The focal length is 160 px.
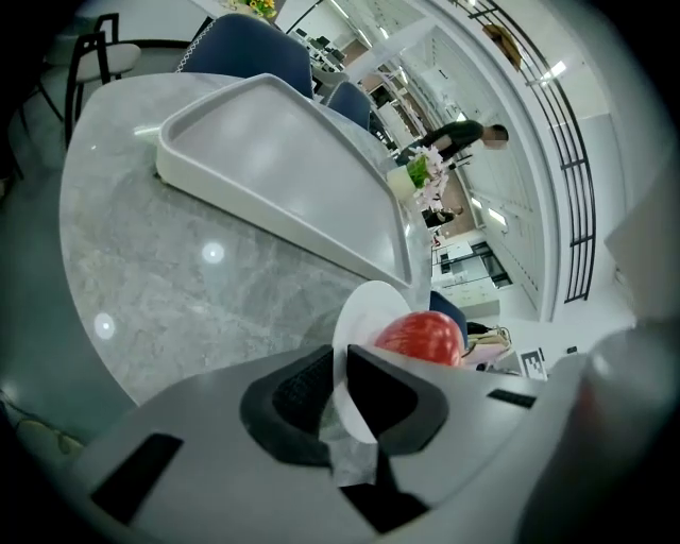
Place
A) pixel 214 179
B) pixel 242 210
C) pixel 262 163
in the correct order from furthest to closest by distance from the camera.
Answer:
1. pixel 262 163
2. pixel 242 210
3. pixel 214 179

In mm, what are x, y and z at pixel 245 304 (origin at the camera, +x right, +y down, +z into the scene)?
(-68, 25, 106)

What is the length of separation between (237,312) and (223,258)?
0.132 feet

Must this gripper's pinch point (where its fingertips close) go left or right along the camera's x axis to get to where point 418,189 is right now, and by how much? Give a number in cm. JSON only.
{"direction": "right", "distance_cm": 24.0}

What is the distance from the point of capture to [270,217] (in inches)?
4.57

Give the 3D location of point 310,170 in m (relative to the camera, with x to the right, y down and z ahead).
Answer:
(-0.037, -0.130, 0.189)

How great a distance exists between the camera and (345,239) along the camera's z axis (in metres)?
0.206

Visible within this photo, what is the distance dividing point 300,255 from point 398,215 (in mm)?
309

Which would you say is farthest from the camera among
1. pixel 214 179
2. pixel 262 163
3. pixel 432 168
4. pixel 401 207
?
pixel 401 207

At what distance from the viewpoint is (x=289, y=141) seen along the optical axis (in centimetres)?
17.2

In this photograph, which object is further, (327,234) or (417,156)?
(417,156)

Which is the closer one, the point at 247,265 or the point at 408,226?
the point at 247,265

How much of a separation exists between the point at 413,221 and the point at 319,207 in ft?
1.973

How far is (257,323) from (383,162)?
70.1 cm

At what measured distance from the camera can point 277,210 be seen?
0.364 feet

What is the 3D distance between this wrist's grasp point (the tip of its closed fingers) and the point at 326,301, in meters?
0.064

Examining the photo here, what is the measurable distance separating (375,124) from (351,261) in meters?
5.072

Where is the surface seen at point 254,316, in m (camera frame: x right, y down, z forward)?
(-0.063, 0.034, 0.108)

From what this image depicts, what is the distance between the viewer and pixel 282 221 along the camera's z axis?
0.121 meters

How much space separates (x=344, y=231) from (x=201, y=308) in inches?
6.90

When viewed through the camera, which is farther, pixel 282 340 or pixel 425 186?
pixel 425 186

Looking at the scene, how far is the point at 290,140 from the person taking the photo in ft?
0.568

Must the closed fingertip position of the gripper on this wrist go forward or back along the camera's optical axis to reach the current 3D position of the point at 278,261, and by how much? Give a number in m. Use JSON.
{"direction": "forward", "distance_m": 0.026}

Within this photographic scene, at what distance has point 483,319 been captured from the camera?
284.7cm

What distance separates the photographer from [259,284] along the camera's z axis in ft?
0.387

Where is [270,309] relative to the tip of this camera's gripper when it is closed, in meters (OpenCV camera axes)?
(-0.062, -0.022, 0.009)

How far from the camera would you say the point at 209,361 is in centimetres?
7.7
